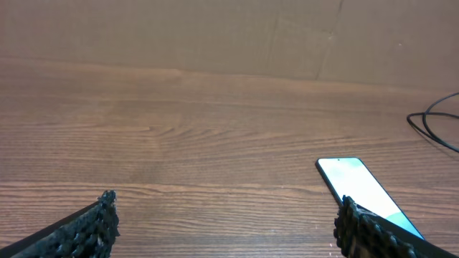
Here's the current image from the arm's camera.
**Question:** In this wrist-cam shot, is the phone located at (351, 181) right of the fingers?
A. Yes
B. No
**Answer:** A.

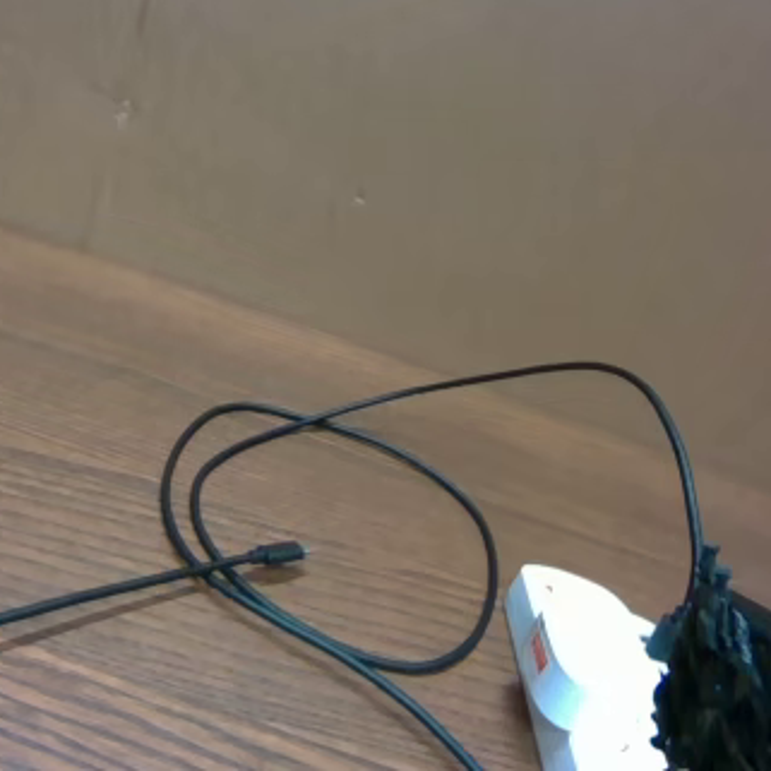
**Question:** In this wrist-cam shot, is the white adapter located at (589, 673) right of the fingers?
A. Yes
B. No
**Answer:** A.

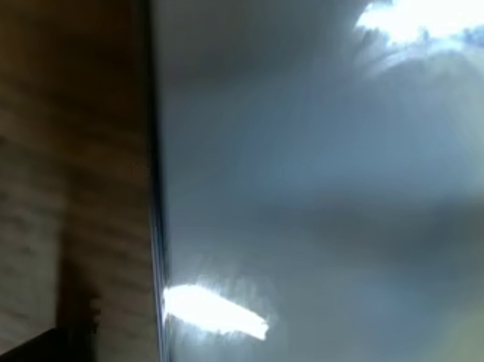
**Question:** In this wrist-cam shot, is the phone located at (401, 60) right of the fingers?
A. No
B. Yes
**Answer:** B.

